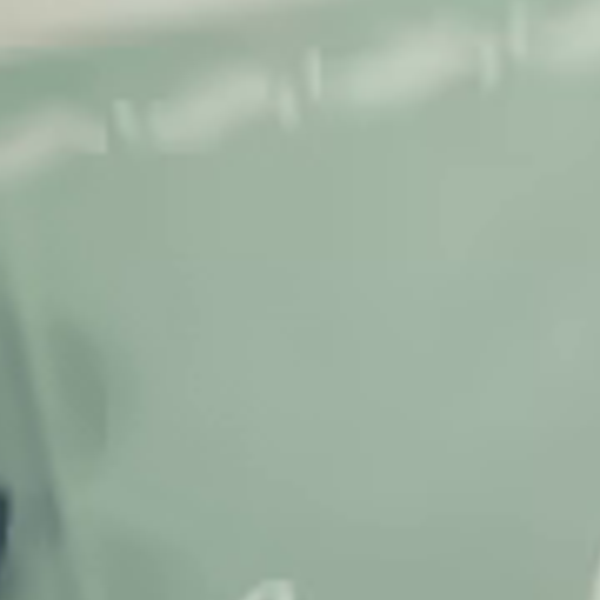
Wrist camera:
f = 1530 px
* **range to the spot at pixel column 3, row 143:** 29.8 centimeters
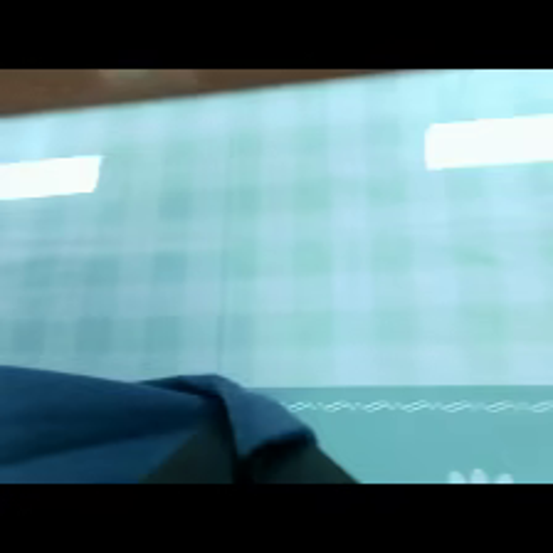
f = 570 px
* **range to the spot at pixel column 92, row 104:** 71.9 centimeters
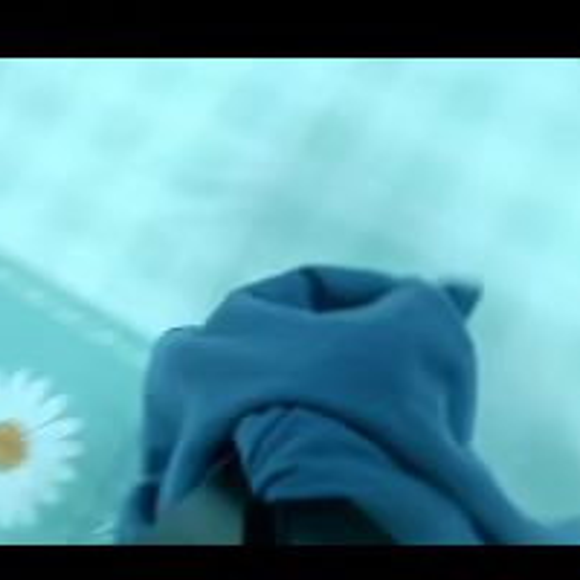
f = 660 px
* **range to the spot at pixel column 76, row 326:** 51.0 centimeters
